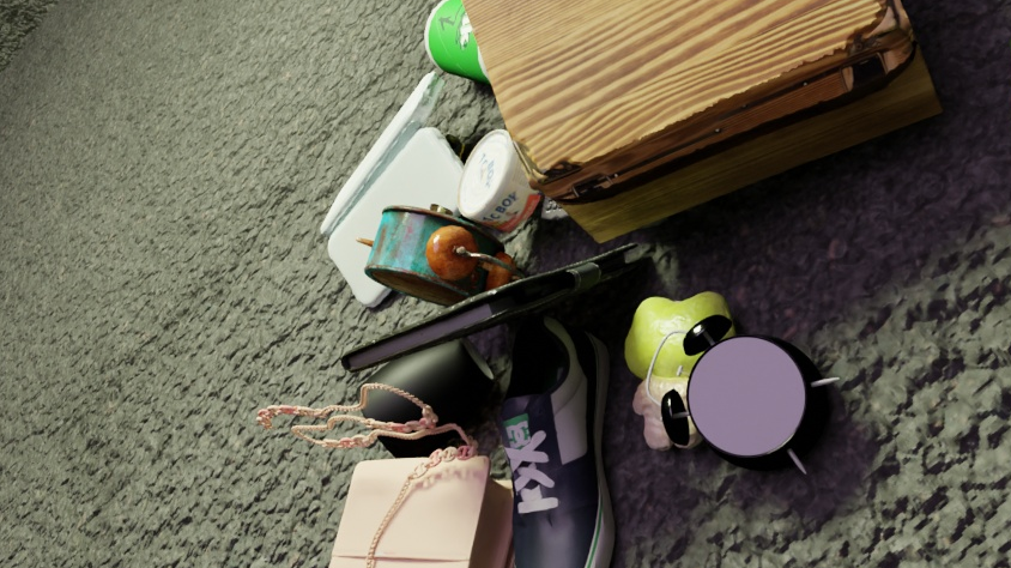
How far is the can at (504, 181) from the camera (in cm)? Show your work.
Edge pixels: (502, 129), (502, 234)
True size ≈ 9.3 cm
Size in the image = 234 - 129 = 105 px
Focal length ≈ 1100 px
Depth = focal length * true size / size in the image = 1100 * 9.3 / 105 = 97.4 cm
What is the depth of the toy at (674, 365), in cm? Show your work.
Edge pixels: (706, 291), (655, 450)
True size ≈ 12.0 cm
Size in the image = sqrt((706 - 655)^2 + (450 - 291)^2) = 167 px
Depth = focal length * true size / size in the image = 1100 * 12.0 / 167 = 79.0 cm
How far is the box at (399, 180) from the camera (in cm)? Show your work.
Edge pixels: (438, 72), (367, 307)
True size ≈ 25.0 cm
Size in the image = sqrt((438 - 367)^2 + (307 - 72)^2) = 245 px
Depth = focal length * true size / size in the image = 1100 * 25.0 / 245 = 112.2 cm
